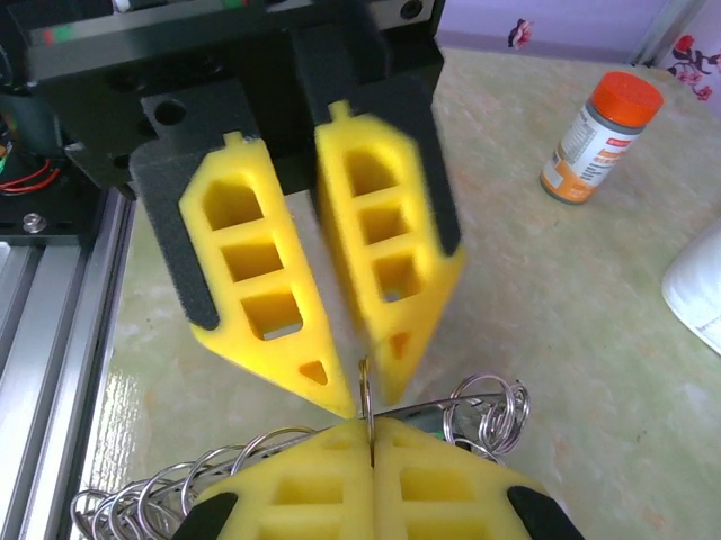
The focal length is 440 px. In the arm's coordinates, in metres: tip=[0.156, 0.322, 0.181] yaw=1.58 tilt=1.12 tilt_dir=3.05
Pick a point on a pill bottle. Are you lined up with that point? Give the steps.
Pill bottle: pixel (624, 101)
Spot straight below the gripper: below the picture
Gap right in the picture ≈ 0.219 m
Gap up in the picture ≈ 0.283 m
Picture right, in the arm's axes = (cos(yaw), sin(yaw)) = (cos(1.58), sin(1.58)) = (-0.009, 1.000)
Picture up, in the arm's axes = (-sin(yaw), cos(yaw)) = (-1.000, -0.009)
Move = gap right × picture right + gap up × picture up = 0.219 × (-0.009, 1.000) + 0.283 × (-1.000, -0.009) = (-0.285, 0.216) m
New position = tip + move = (0.156, 0.322) + (-0.285, 0.216) = (-0.129, 0.538) m
Length of the move = √((-0.285)² + 0.216²) = 0.358 m
Lined up (within 0.02 m)? 0.358 ≥ 0.02, so no
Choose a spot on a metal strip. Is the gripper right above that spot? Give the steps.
Metal strip: pixel (30, 371)
Spot straight below the gripper: below the picture
Gap right in the picture ≈ -0.164 m
Gap up in the picture ≈ 0.084 m
Picture right, in the arm's axes = (cos(yaw), sin(yaw)) = (cos(1.58), sin(1.58)) = (-0.009, 1.000)
Picture up, in the arm's axes = (-sin(yaw), cos(yaw)) = (-1.000, -0.009)
Move = gap right × picture right + gap up × picture up = -0.164 × (-0.009, 1.000) + 0.084 × (-1.000, -0.009) = (-0.083, -0.165) m
New position = tip + move = (0.156, 0.322) + (-0.083, -0.165) = (0.073, 0.157) m
Length of the move = √((-0.083)² + (-0.165)²) = 0.185 m
Lined up (within 0.02 m)? 0.185 ≥ 0.02, so no
